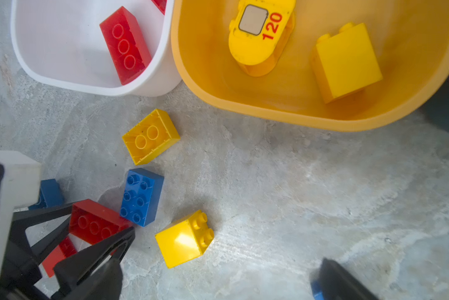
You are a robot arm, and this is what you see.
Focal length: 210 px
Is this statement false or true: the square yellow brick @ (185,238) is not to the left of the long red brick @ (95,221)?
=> true
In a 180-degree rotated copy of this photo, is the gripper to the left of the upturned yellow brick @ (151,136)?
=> yes
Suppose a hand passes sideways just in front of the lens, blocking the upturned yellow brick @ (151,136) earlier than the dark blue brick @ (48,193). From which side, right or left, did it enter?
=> right
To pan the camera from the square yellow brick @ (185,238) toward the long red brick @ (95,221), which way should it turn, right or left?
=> left
